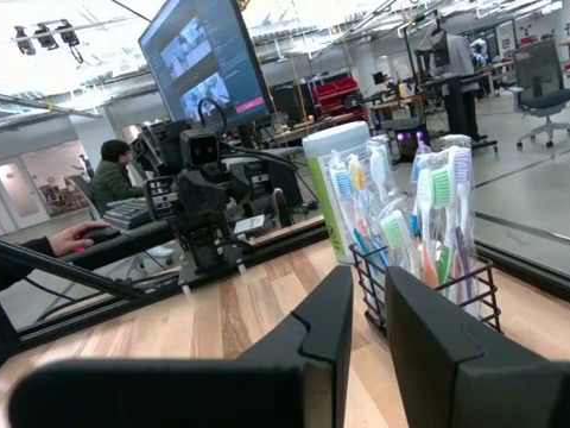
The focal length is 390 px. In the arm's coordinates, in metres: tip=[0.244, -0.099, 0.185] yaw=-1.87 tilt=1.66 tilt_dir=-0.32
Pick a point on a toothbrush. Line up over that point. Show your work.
Toothbrush: pixel (424, 196)
Where the gripper would land: below the image
Gap right in the image ≈ 0.054 m
Gap up in the image ≈ 0.201 m
Image right, in the arm's axes = (cos(yaw), sin(yaw)) = (cos(-1.87), sin(-1.87)) = (-0.295, -0.956)
Image up, in the arm's axes = (-sin(yaw), cos(yaw)) = (0.956, -0.295)
Move = gap right × image right + gap up × image up = 0.054 × (-0.295, -0.956) + 0.201 × (0.956, -0.295) = (0.176, -0.111) m
Target = tip + move = (0.244, -0.099) + (0.176, -0.111) = (0.420, -0.210) m
Distance to move = √(0.176² + (-0.111)²) = 0.208 m
Lined up already (within 0.02 m)? 0.208 ≥ 0.02, so no
